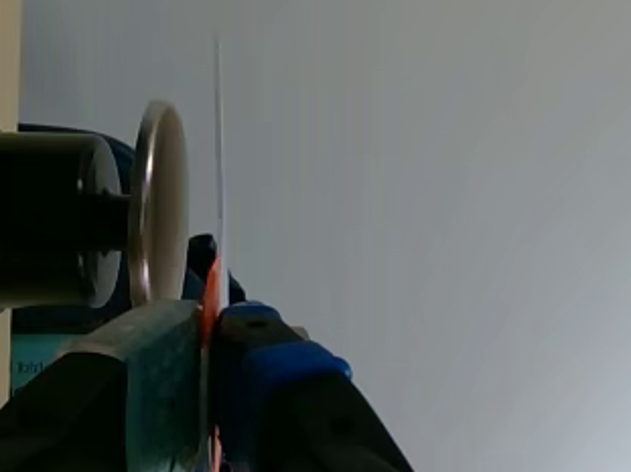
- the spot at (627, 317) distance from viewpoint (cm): 120.4
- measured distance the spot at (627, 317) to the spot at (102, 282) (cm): 116.7
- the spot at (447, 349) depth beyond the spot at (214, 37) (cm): 26.9
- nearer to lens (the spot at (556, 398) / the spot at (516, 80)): spot at (516, 80)
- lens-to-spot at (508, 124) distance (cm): 103.3
